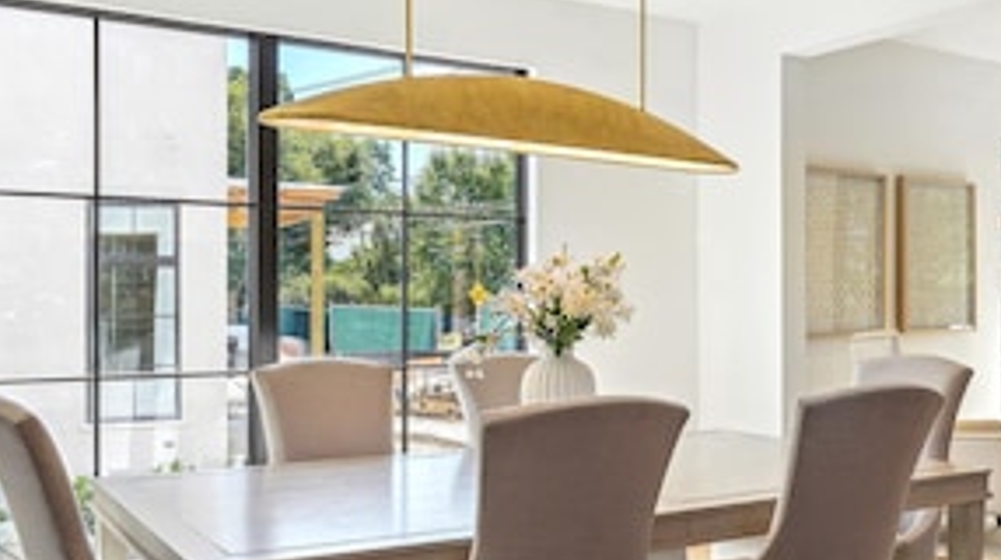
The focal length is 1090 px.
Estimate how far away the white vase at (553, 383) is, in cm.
303.3
